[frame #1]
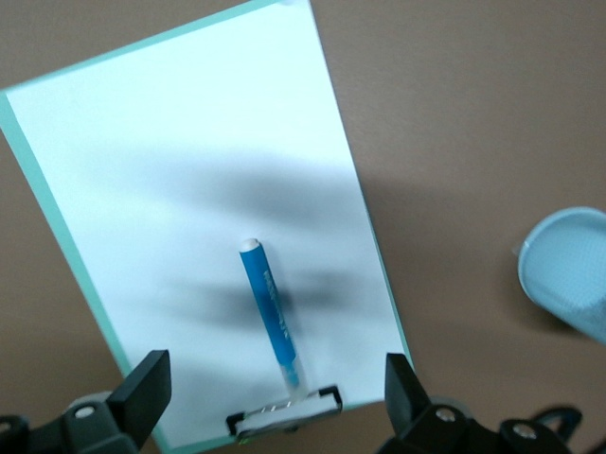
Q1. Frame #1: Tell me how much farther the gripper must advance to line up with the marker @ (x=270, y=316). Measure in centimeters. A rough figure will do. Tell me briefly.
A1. Approx. 10 centimeters.

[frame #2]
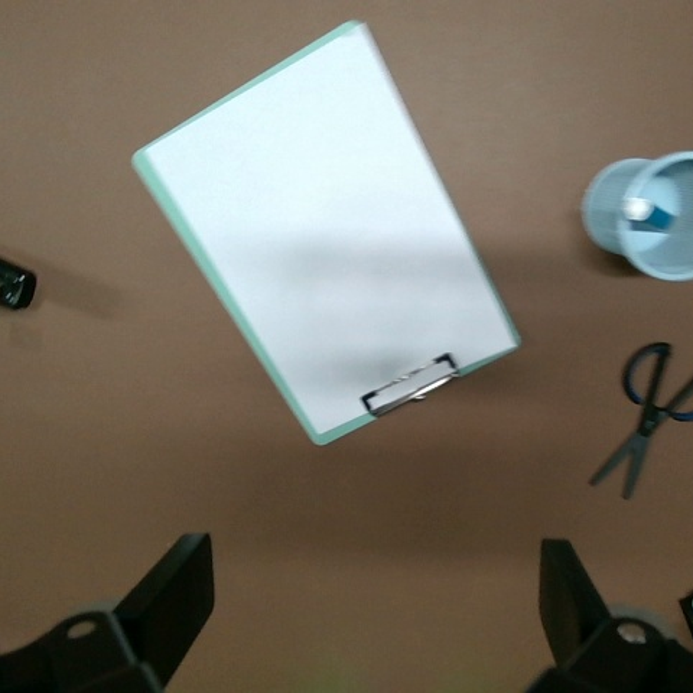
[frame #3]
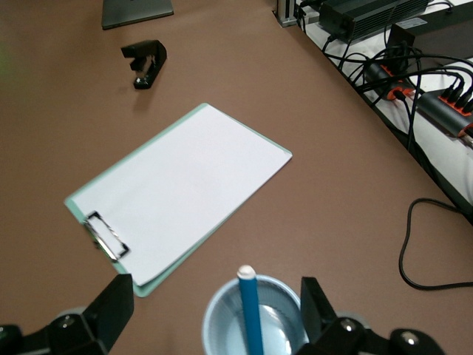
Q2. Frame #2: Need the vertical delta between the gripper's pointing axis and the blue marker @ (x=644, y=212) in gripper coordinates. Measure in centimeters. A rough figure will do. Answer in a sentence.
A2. Offset is 13 centimeters up.

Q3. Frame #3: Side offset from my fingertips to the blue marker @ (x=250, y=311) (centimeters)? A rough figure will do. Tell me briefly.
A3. Maybe 2 centimeters right.

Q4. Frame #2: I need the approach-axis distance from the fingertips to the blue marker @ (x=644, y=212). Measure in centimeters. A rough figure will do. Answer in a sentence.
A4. I'd say 26 centimeters.

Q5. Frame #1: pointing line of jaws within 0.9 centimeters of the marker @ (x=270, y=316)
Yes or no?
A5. No.

